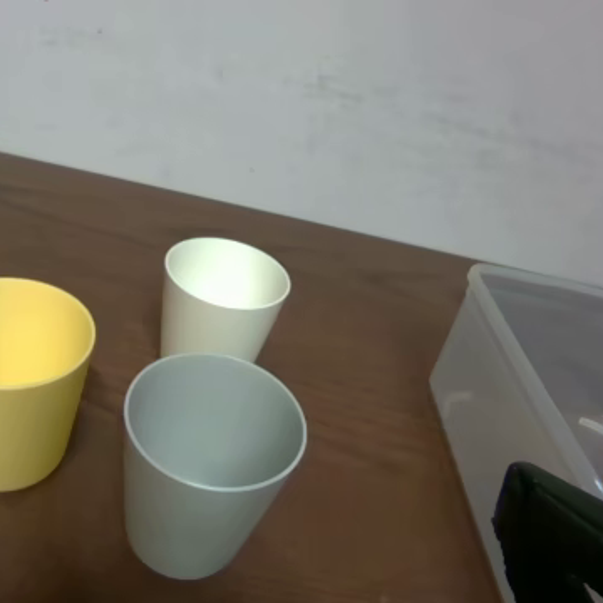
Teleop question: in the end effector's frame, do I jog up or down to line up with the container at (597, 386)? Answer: Move the gripper down.
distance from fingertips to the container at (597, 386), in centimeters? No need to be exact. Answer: About 42cm straight-line.
